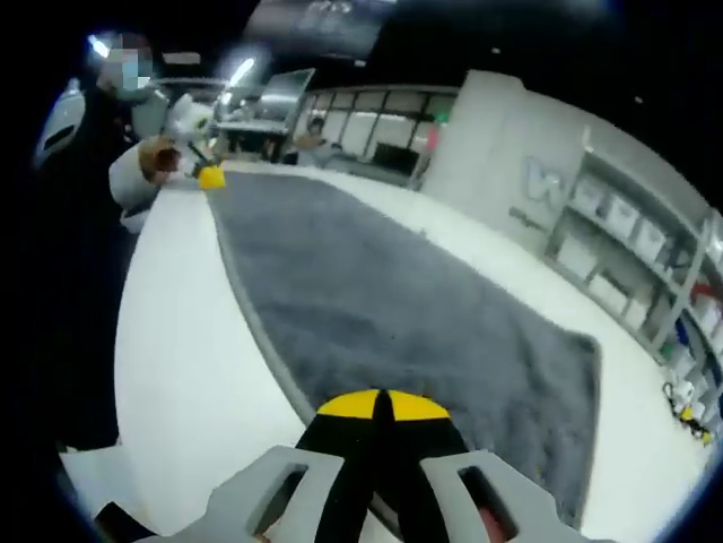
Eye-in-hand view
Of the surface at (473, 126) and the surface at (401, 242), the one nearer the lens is the surface at (401, 242).
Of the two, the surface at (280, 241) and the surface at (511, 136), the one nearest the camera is the surface at (280, 241).
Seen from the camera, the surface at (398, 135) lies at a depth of 372.7 centimeters.
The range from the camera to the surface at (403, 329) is 18.2 centimeters.
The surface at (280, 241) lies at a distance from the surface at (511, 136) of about 294.7 centimeters.
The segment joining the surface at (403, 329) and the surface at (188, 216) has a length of 29.1 centimeters.
